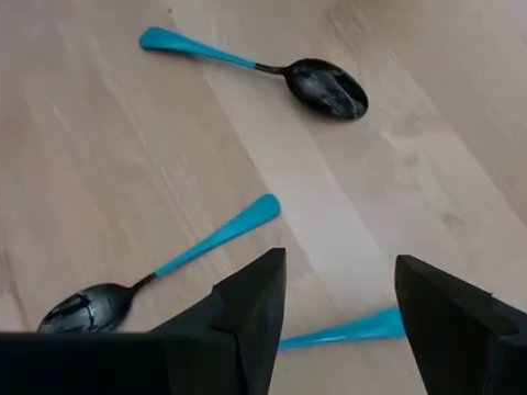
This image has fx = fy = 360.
the spoon near (324,87) horizontal offset from tool tip	0.1 cm left
viewer distance to the spoon near (324,87)	26.4 cm
fingertip-to-light-blue handle near (262,210) distance	14.9 cm
